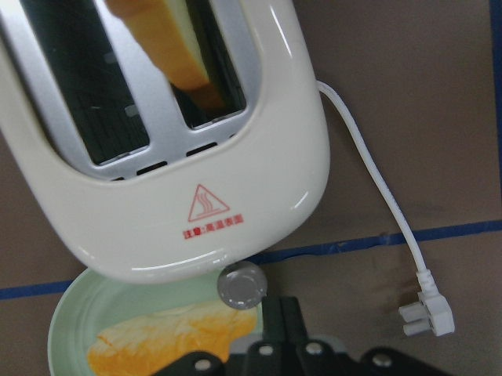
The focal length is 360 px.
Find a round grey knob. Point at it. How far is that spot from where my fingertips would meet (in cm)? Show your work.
Where the fingertips would meet: at (279, 320), depth ≈ 16.0 cm
Round grey knob: at (241, 281), depth ≈ 17.1 cm
Ahead = object depth - fingertip depth = 17.1 - 16.0 = 1.1 cm
Right of the fingertips ≈ -1.7 cm
Down from the fingertips ≈ -1.4 cm
Distance = √(ahead² + right² + down²) = √(1.1² + (-1.7)² + (-1.4)²) = 2.5 cm
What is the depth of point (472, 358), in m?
0.319
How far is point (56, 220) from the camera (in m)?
0.147
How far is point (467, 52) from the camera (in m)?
0.286
